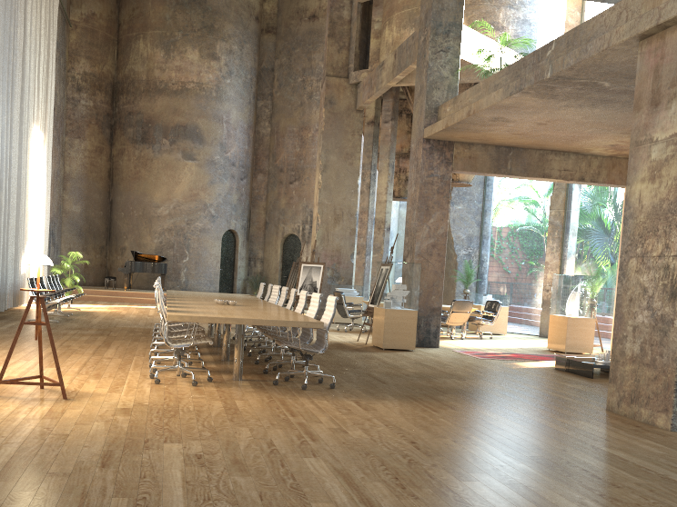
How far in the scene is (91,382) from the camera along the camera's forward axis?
26.5 feet

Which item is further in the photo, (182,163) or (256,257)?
(256,257)

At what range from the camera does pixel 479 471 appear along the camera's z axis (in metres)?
5.31

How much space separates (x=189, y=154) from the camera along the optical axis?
27.3m

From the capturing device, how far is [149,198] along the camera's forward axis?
27.2 metres

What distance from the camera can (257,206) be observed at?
97.6 ft

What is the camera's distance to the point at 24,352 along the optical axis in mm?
10158

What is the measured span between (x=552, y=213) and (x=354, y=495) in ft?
55.2

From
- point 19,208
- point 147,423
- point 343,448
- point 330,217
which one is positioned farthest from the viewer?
point 330,217

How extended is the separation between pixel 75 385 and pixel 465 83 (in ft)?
43.9

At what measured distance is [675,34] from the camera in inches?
315

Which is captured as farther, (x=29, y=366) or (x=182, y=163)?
(x=182, y=163)

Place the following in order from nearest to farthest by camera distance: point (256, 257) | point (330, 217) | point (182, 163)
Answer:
point (330, 217) < point (182, 163) < point (256, 257)

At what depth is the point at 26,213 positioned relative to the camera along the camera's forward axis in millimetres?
18787

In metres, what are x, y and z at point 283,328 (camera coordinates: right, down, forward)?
(-0.79, 1.07, 11.38)

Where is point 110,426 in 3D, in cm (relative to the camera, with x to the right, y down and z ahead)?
(-174, 132, 595)

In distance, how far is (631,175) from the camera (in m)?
8.49

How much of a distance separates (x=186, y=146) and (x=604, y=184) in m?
15.5

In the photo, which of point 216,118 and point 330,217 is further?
point 216,118

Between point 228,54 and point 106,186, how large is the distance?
6.23 metres

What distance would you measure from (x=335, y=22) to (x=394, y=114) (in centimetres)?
303

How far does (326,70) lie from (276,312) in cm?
1334

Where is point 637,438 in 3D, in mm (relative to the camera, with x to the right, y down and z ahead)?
(2609, 1616, 6933)
